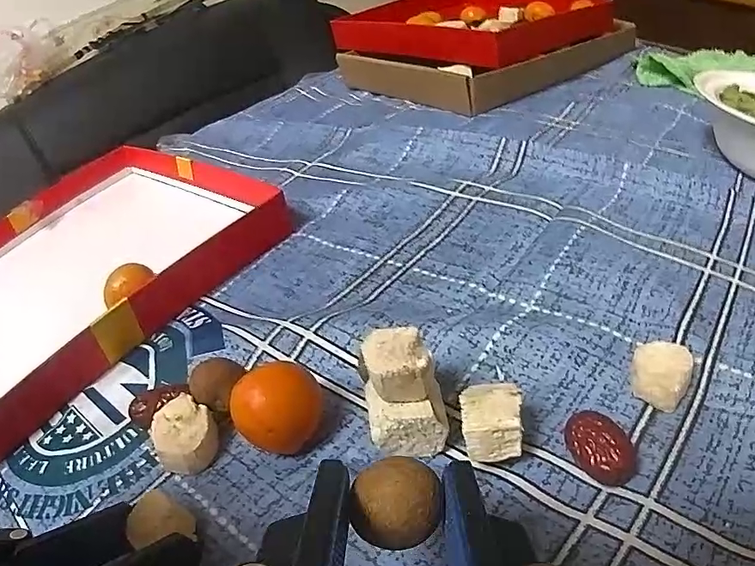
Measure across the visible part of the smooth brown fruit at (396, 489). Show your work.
Real span ≈ 2.2 cm
Endpoints: (396, 456), (396, 550)
Span in the image = 550 − 456 = 94 px
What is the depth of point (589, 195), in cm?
29.0
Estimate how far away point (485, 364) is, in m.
0.209
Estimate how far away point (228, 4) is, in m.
1.111
